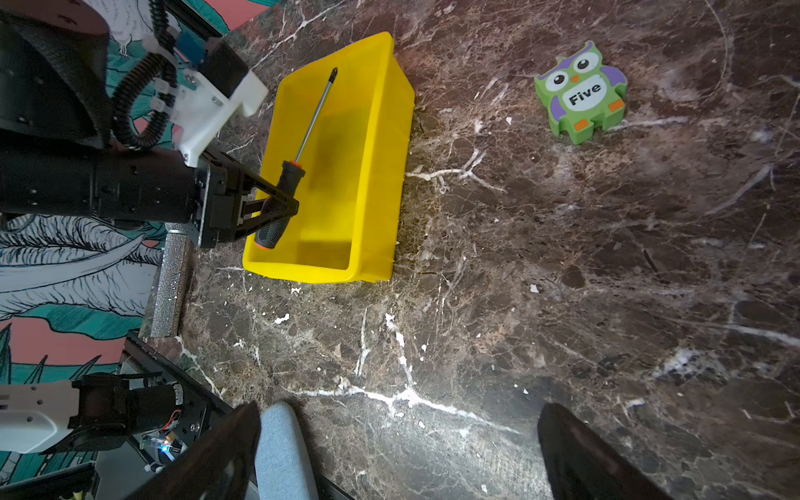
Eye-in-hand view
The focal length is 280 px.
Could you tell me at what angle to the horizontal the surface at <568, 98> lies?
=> ~1 degree
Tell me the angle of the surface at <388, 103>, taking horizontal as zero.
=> ~86 degrees
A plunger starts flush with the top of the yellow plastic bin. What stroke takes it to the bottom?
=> ~0.07 m
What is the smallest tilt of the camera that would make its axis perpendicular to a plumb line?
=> ~57 degrees
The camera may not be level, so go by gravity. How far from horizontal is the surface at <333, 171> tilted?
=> ~1 degree
